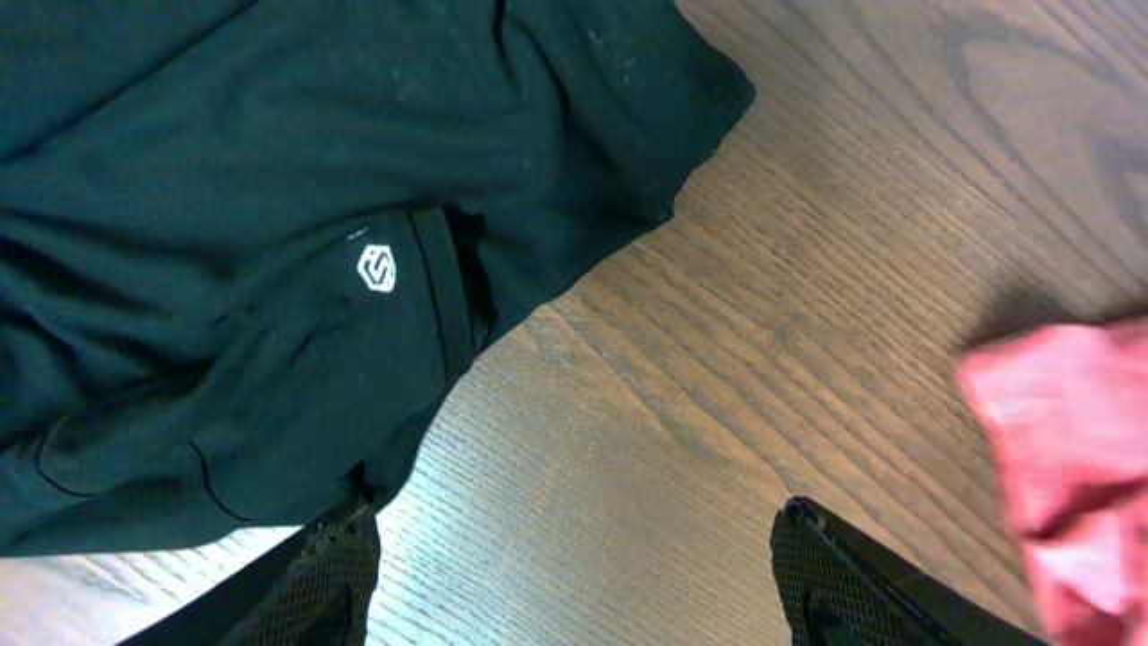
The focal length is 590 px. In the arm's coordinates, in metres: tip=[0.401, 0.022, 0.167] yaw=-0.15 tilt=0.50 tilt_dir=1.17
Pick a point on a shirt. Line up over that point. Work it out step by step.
Shirt: at (1077, 447)
Spot straight below the gripper: (523, 407)
Error right in the picture ≈ 0.283 m
Error up in the picture ≈ -0.020 m
Picture right, in the arm's axes = (cos(yaw), sin(yaw)) = (cos(-0.15), sin(-0.15)) = (0.989, -0.149)
Picture up, in the arm's axes = (-sin(yaw), cos(yaw)) = (0.149, 0.989)
Move = error right * picture right + error up * picture up = 0.283 * (0.989, -0.149) + (-0.020) * (0.149, 0.989) = (0.277, -0.062) m
New position = tip + move = (0.401, 0.022) + (0.277, -0.062) = (0.678, -0.040) m
Distance to move = sqrt(0.277^2 + (-0.062)^2) = 0.284 m
Lined up to begin with (within 0.02 m)? 0.284 >= 0.02, so no
